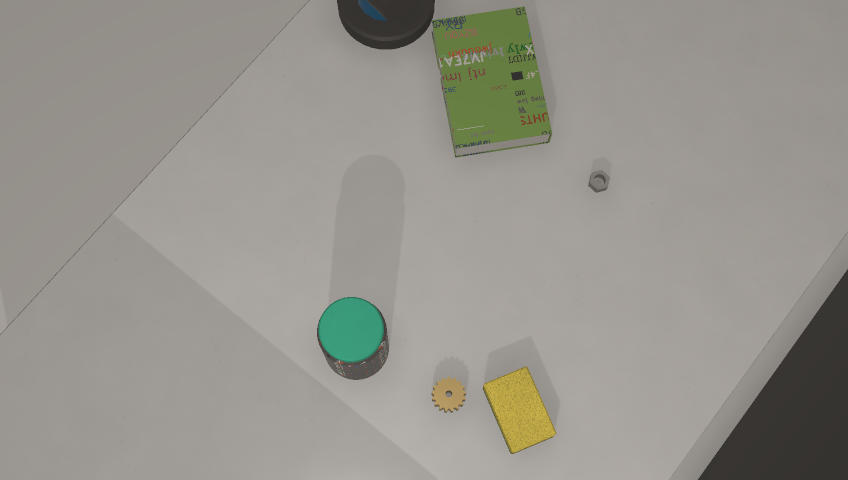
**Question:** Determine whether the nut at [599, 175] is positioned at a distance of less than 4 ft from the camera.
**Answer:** No.

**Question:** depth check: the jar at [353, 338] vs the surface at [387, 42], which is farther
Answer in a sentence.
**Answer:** The surface at [387, 42] is further away.

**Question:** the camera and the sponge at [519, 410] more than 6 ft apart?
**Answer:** No.

